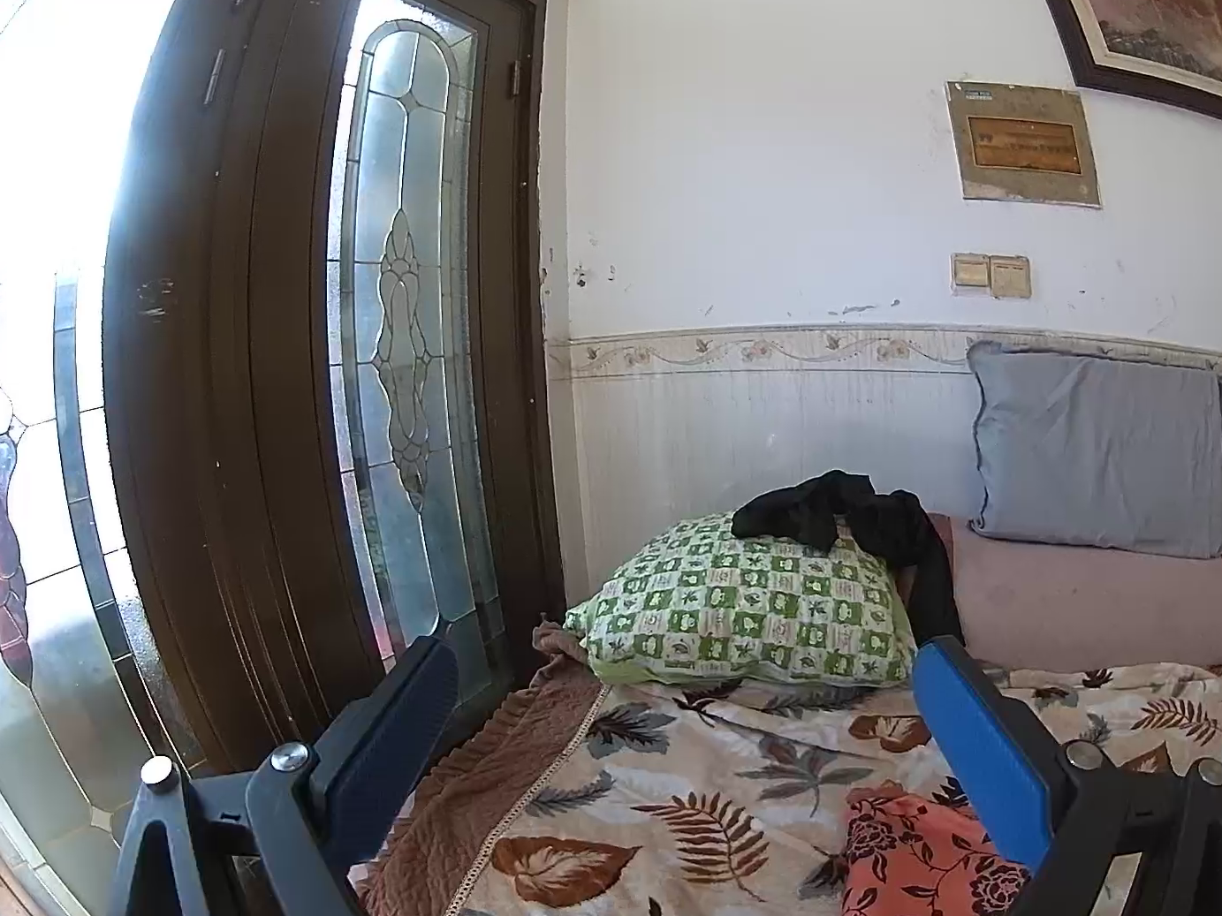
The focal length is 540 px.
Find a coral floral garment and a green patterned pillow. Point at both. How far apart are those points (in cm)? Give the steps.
Coral floral garment: at (927, 896), depth ≈ 35.7 cm
Green patterned pillow: at (706, 604), depth ≈ 79.1 cm
Difference across the image ≈ 28.1 cm
Depth difference = 79.1 - 35.7 = 43.4 cm
Total distance = √(difference across the image² + depth difference²) = √(28.1² + 43.4²) = 51.7 cm
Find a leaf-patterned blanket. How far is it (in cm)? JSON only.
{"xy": [666, 880], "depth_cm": 44.5}
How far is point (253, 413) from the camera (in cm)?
64.0
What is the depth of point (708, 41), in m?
1.018
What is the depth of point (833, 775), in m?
0.612
